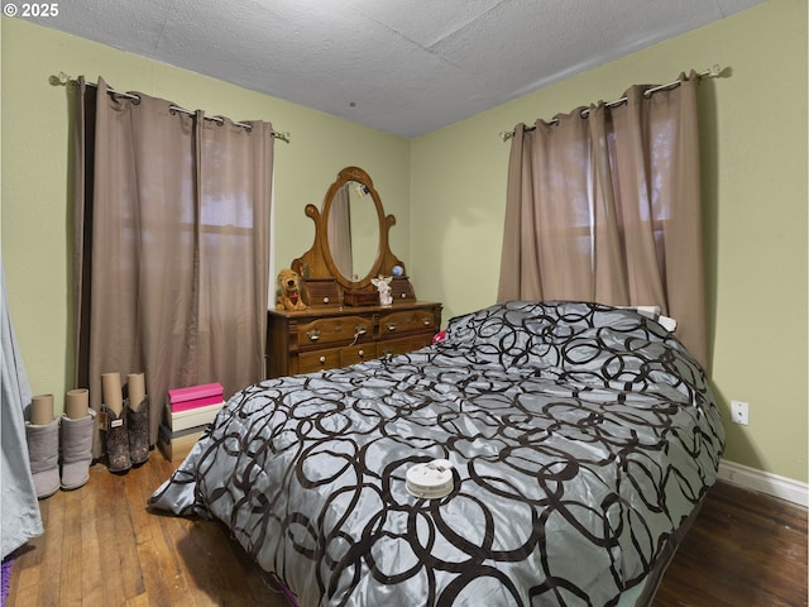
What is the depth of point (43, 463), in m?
1.897
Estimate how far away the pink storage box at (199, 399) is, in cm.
238.3
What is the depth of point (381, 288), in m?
3.294
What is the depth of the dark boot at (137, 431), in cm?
222.1
